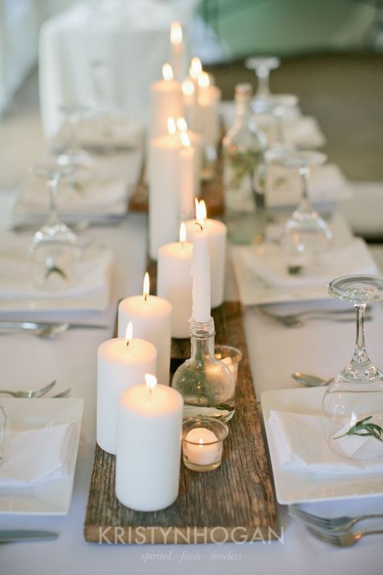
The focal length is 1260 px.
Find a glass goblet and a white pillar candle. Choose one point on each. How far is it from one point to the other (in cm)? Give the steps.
Glass goblet: pixel (304, 218), depth ≈ 208.6 cm
White pillar candle: pixel (148, 446), depth ≈ 139.9 cm
Gap in the image plane ≈ 37.4 cm
Depth gap = 208.6 - 139.9 = 68.7 cm
Total distance = √(gap in the image plane² + depth gap²) = √(37.4² + 68.7²) = 78.2 cm
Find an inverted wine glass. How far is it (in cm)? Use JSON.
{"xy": [53, 235], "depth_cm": 206.1}
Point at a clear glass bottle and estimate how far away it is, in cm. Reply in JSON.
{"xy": [244, 173], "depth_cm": 218.1}
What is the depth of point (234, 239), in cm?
220.0
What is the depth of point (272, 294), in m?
1.944
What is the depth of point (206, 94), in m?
2.718
